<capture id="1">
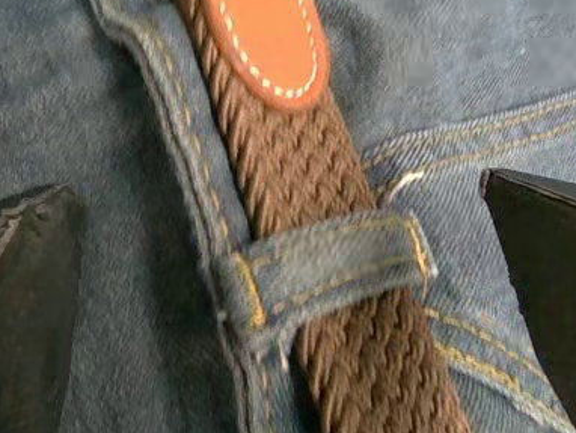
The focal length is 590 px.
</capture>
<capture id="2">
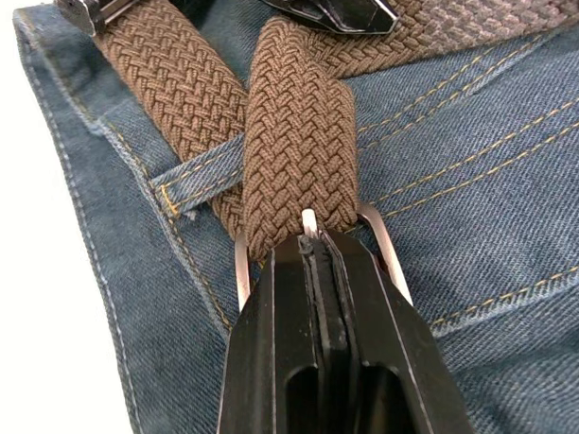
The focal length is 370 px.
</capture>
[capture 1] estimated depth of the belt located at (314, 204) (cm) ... 10.4
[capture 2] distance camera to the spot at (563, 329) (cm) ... 8.1
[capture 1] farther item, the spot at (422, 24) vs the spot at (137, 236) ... spot at (422, 24)
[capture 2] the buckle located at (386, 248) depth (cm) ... 9.1
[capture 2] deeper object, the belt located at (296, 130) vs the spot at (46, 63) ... spot at (46, 63)
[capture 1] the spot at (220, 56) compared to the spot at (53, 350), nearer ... spot at (53, 350)
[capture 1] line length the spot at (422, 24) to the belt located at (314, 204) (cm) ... 6.0
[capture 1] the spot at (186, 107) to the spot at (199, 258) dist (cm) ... 2.5
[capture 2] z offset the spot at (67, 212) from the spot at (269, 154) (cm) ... 3.7
